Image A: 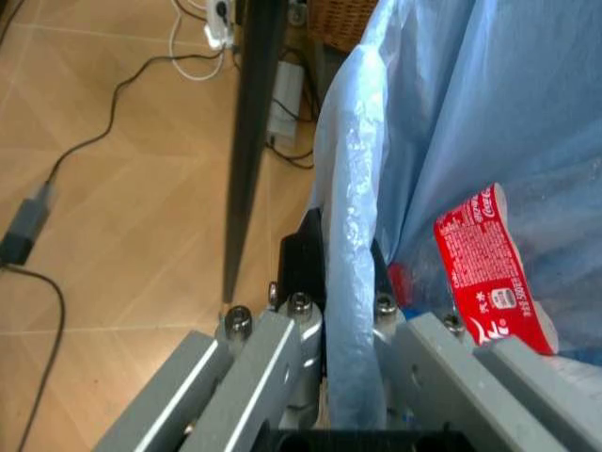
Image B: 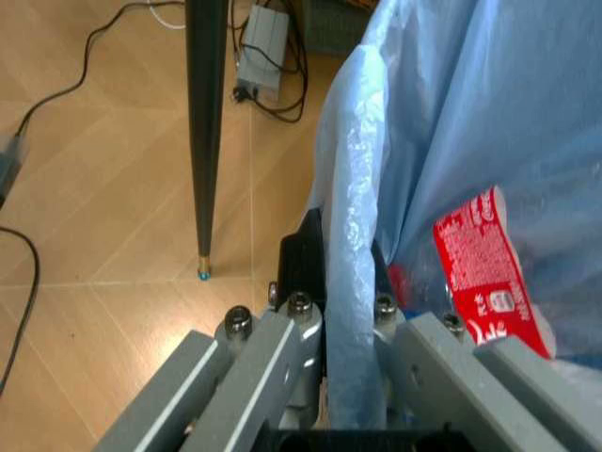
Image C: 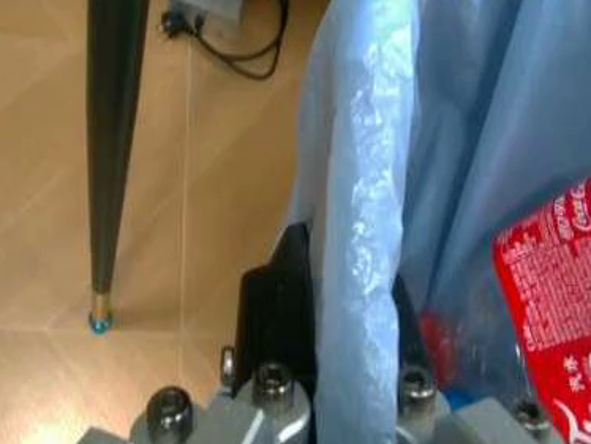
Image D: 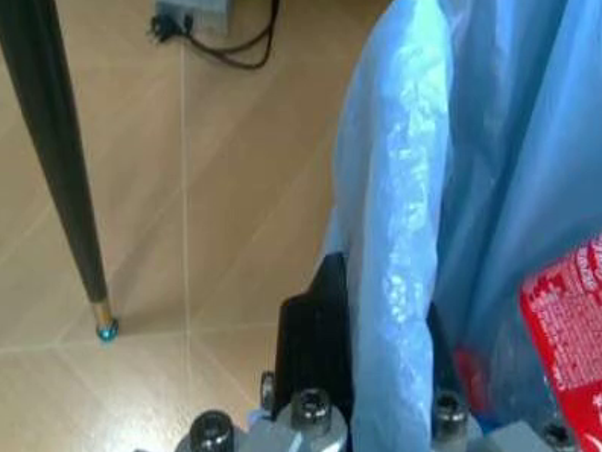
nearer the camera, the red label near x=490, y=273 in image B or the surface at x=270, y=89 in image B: the red label near x=490, y=273 in image B
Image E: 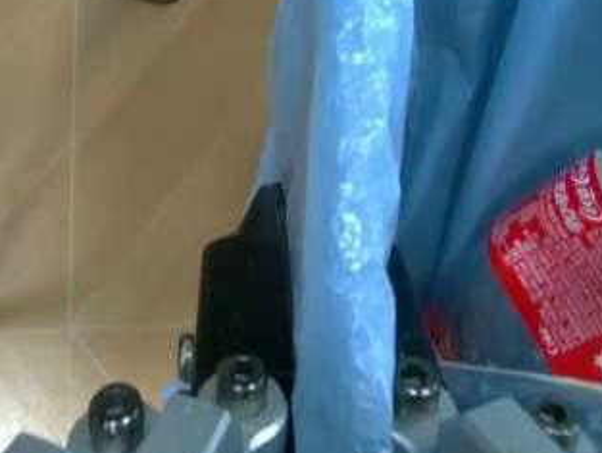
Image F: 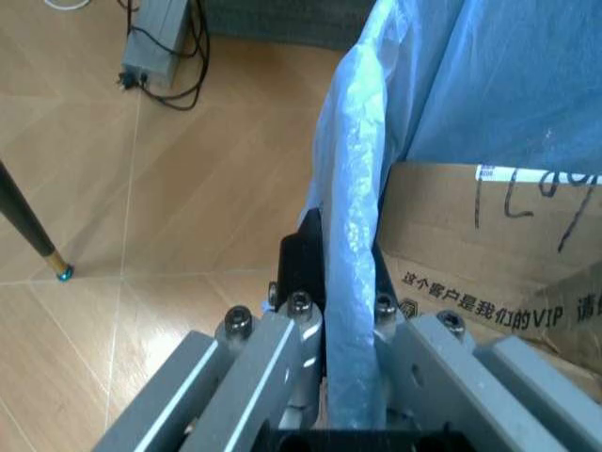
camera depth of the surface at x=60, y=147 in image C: 83.8 cm
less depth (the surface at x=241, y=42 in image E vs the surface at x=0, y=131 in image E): the surface at x=0, y=131 in image E
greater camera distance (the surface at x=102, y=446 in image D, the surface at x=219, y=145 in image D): the surface at x=219, y=145 in image D
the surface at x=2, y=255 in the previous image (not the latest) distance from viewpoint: 76.5 cm
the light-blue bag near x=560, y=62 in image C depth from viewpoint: 16.4 cm
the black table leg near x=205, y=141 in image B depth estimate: 45.3 cm
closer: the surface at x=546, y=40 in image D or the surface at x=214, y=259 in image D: the surface at x=546, y=40 in image D
